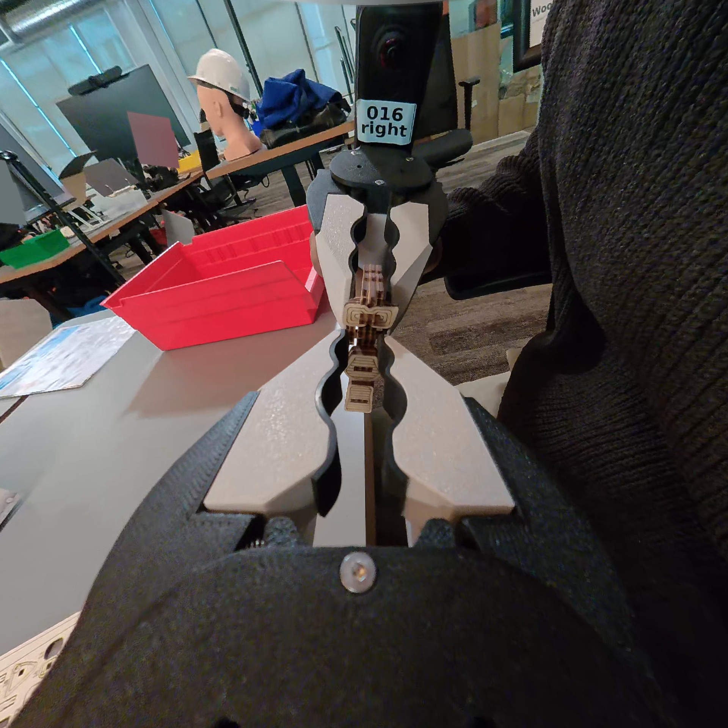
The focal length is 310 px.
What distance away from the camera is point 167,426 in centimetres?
36.1

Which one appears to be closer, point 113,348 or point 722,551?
point 722,551

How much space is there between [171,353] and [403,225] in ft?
1.47

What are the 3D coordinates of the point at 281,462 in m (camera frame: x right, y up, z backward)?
(-0.020, -0.024, -0.073)

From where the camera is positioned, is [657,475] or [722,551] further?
[657,475]

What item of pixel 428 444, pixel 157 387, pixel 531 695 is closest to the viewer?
pixel 531 695

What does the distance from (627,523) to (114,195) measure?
13.579 ft

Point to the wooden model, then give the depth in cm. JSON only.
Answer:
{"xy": [364, 342], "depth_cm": 14.5}

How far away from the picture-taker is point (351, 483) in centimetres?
24.7

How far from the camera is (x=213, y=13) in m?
4.80

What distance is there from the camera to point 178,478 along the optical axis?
0.07 meters

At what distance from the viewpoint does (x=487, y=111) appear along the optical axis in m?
3.42

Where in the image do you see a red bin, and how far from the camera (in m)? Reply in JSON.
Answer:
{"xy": [220, 291], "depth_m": 0.392}

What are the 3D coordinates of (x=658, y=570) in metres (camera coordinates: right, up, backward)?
(0.141, -0.099, -0.146)

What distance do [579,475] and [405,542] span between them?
4.78 inches

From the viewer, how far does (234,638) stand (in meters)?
0.04

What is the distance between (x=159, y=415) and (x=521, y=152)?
1.685 ft

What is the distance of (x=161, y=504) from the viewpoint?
0.06 m

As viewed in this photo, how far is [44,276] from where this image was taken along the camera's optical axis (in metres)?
1.98
